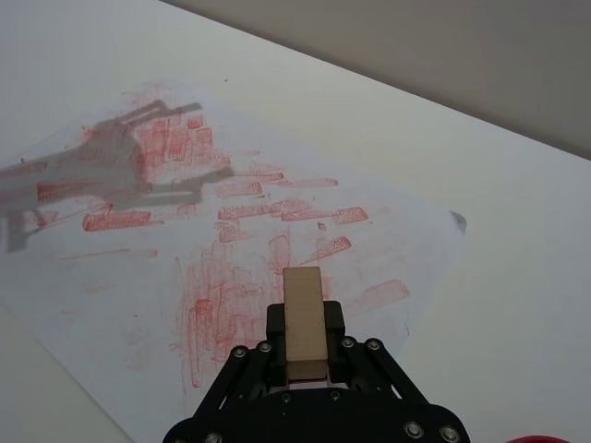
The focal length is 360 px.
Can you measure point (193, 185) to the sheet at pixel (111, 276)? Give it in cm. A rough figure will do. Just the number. 8
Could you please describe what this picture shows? A black robotic gripper holds a wooden block above a white sheet of paper covered in red stamped or smeared marks, with a shadow falling across the left side and part of a red object at the bottom right corner.
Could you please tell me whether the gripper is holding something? Yes, it is.
